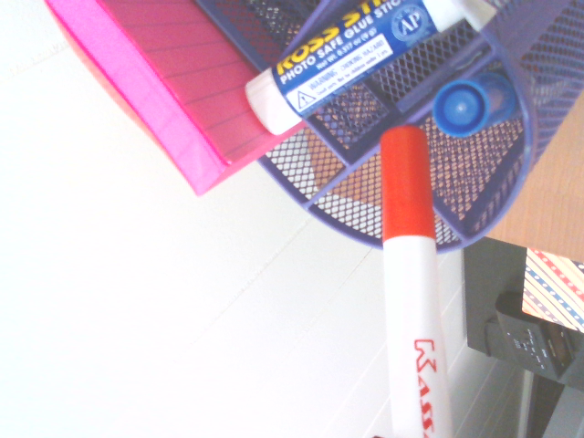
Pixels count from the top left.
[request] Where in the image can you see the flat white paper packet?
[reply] not visible
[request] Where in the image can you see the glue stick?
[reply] <365, 54>
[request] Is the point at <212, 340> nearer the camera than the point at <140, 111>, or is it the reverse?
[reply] the point at <140, 111>
